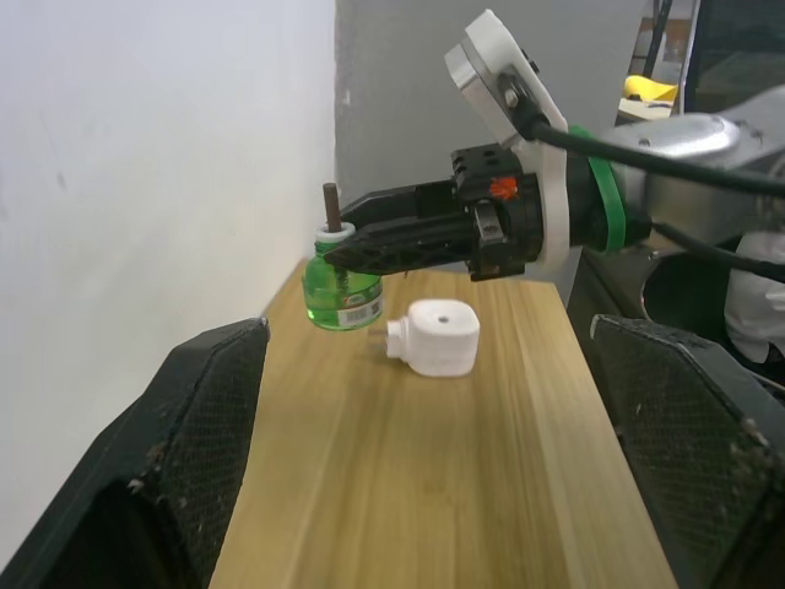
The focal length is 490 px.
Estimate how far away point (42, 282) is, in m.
0.224
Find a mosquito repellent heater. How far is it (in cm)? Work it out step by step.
Position in the image: (432, 336)
Edges: (385, 338), (478, 338)
Size in the image = 478 − 385 = 93 px
True size ≈ 7.3 cm
Distance from the camera = focal length × true size / size in the image = 490 × 7.3 / 93 = 38.5 cm
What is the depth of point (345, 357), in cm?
41.0
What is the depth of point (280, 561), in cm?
25.3
